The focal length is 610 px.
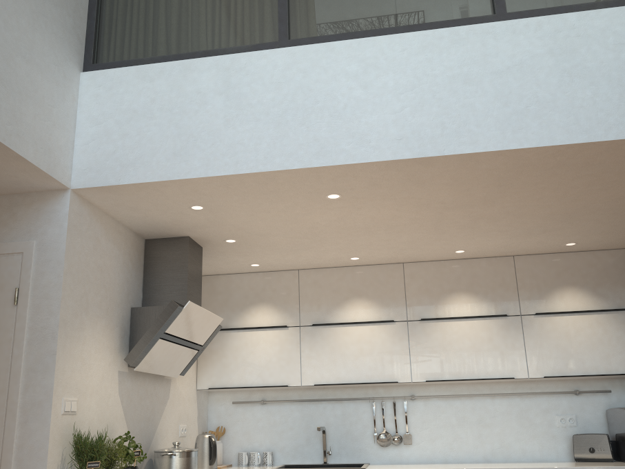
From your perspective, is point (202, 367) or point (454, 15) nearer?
point (454, 15)

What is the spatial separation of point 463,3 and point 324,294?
253cm

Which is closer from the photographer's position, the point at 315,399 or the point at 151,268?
the point at 151,268

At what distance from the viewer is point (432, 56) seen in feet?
10.2

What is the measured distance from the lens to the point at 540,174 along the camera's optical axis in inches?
127

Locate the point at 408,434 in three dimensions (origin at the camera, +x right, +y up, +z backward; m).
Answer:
(0.77, -1.59, -4.86)

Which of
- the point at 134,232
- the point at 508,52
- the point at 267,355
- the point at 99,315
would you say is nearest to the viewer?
the point at 508,52

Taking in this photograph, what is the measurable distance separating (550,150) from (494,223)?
1141 mm

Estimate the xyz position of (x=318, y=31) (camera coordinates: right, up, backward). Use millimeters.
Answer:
(33, 1095, -3318)

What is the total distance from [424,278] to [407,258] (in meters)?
0.23

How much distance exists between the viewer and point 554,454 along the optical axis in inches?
184

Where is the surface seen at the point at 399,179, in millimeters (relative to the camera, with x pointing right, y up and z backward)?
(458, 289, -3240)

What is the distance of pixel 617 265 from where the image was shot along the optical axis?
470 cm

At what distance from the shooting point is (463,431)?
4.82 meters

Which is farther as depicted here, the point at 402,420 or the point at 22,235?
the point at 402,420

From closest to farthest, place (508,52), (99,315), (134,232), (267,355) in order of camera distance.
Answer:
(508,52), (99,315), (134,232), (267,355)

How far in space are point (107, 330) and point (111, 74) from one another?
1.45 metres

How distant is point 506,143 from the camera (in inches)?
115

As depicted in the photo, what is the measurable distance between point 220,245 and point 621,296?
3.02m

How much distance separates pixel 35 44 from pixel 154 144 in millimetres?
733

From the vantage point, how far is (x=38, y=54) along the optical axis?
3017mm

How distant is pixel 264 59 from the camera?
3265mm

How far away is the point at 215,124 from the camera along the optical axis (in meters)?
3.20
